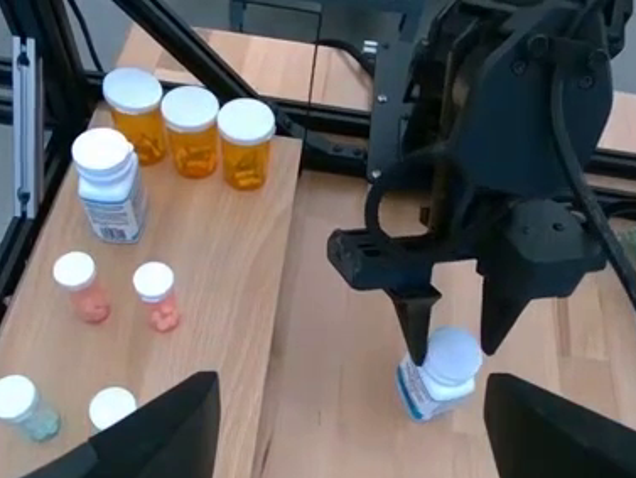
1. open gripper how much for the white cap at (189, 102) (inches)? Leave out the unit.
1.7
